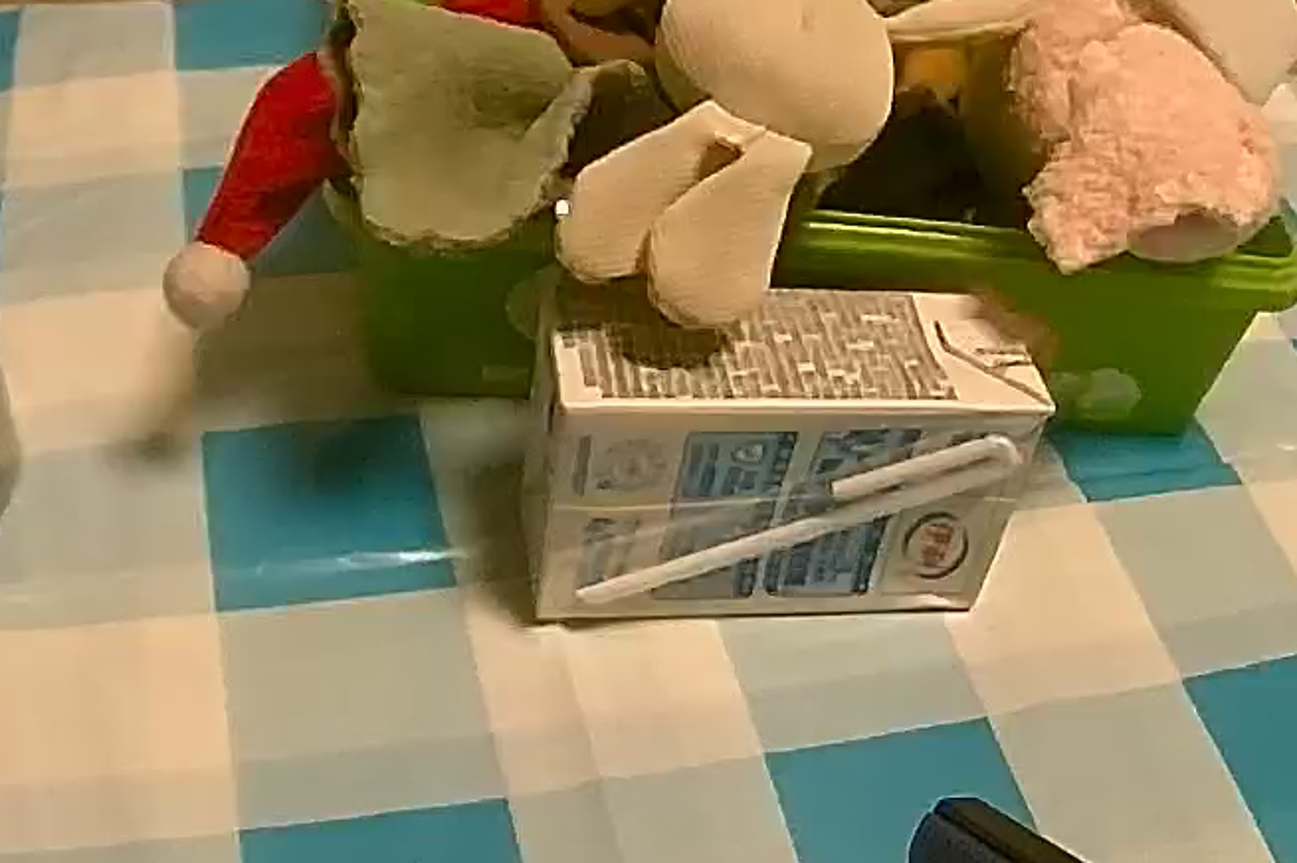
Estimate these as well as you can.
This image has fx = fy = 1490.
- From the viewpoint of someone facing the lens, which side is the cream plush rabbit seen at 765,105 on when compared to the red Santa hat seen at 260,185, right or left? Answer in JSON.
- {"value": "left"}
- I want a half-size crop that excludes the part of the green plastic bin seen at 1161,323. Which half do I discard, right or left? Answer in JSON.
- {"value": "right"}
- Which one, the red Santa hat seen at 260,185 or the cream plush rabbit seen at 765,105, is not the leftmost of the two? Answer in JSON.
- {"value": "the cream plush rabbit"}
